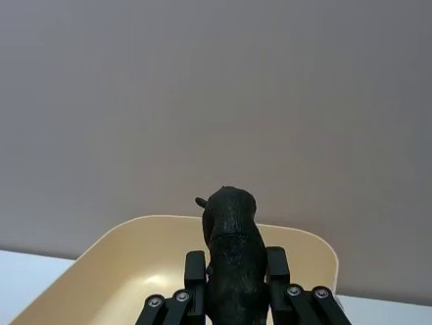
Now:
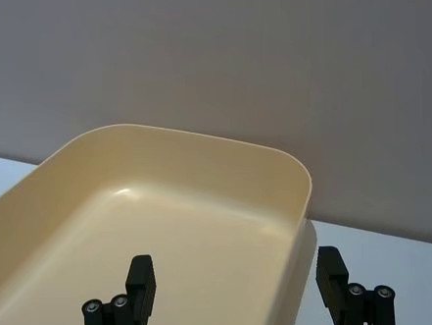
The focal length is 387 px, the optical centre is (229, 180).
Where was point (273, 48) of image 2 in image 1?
[291, 143]
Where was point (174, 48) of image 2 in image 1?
[203, 147]
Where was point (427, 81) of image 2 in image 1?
[427, 162]
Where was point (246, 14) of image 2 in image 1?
[266, 116]
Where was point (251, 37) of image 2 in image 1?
[271, 135]
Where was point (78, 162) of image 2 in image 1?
[112, 253]
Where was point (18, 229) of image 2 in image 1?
[59, 321]
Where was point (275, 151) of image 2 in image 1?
[298, 232]
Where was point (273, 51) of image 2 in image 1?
[291, 145]
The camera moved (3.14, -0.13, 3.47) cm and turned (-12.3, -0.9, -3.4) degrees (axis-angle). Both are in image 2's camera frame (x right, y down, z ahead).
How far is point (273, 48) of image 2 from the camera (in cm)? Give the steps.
In image 1: (291, 143)
Lens distortion: small
Corrected for the turn = (291, 143) rotated by (12.3, 0.9, 3.4) degrees = (305, 60)
Shift in x = 305 - 273 = 32 px
Pixels from centre = 305 - 229 = 76 px
Depth = (focal length * move right - pixels from centre * move ahead) / shift = (387 * 3.14 - 76 * 3.47) / 32 = (1215.18 - 263.72) / 32 = 951.46 / 32 = 29.7 cm
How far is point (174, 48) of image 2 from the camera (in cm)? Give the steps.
In image 1: (203, 147)
Lens distortion: small
Corrected for the turn = (203, 147) rotated by (12.3, 0.9, 3.4) degrees = (213, 59)
Shift in x = 213 - 174 = 39 px
Pixels from centre = 213 - 229 = -16 px
Depth = (focal length * move right - pixels from centre * move ahead) / shift = (387 * 3.14 - (-16) * 3.47) / 39 = (1215.18 - (-55.52)) / 39 = 1270.7 / 39 = 32.6 cm
